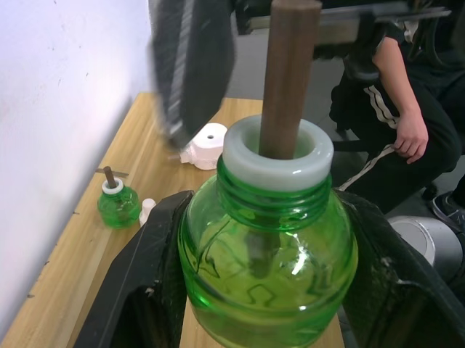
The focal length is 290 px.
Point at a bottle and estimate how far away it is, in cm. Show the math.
Pixel: (267, 243)
Edges: (179, 232), (352, 232)
Size in pixels = 352 - 179 = 173 px
True size ≈ 4.1 cm
Distance = focal length · true size / size in pixels = 290 · 4.1 / 173 = 6.9 cm
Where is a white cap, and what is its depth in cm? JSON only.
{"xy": [281, 175], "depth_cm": 5.6}
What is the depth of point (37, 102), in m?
0.282
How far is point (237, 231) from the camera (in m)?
0.064
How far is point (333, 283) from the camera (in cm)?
6.6
